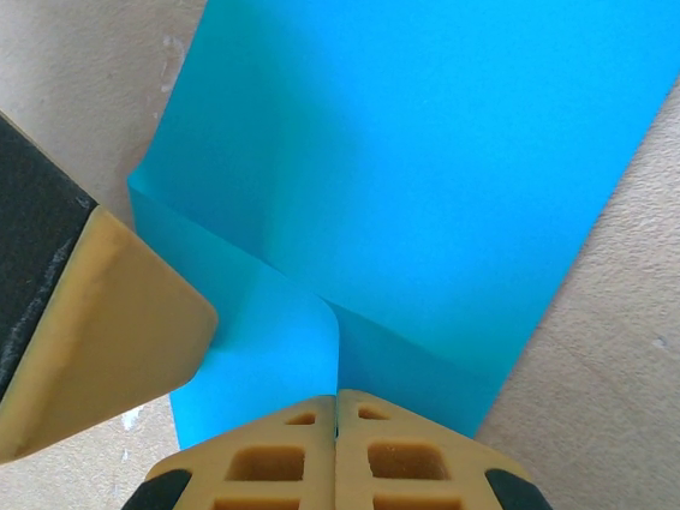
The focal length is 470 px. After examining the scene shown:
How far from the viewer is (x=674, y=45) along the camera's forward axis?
0.074 metres

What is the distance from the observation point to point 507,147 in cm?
8.4

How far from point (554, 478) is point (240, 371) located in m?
0.064

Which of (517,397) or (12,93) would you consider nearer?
(517,397)

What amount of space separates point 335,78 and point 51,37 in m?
0.095

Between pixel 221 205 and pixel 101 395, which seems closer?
pixel 101 395

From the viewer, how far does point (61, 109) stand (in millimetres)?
132

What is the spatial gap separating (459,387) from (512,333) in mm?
14

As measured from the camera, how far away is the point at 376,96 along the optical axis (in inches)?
3.71

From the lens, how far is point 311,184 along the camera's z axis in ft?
0.327

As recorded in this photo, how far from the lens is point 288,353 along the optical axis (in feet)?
0.328

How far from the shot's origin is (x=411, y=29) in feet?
0.300

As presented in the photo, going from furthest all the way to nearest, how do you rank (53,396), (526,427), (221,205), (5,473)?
(5,473)
(221,205)
(526,427)
(53,396)

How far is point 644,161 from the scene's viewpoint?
7.7 cm

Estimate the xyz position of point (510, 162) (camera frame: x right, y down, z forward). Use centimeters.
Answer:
(3.0, -1.6, 8.4)

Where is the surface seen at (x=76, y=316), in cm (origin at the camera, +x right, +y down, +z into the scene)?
(-3.5, 0.8, 6.2)

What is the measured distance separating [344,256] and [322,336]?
0.017 metres

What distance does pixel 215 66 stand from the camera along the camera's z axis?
0.110 metres

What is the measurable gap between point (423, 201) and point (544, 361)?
36mm

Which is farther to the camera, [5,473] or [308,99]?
[5,473]

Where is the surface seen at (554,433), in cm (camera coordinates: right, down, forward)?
(3.7, 3.1, 8.1)

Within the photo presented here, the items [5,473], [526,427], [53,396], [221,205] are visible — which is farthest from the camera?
[5,473]

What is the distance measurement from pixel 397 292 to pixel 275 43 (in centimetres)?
6.1
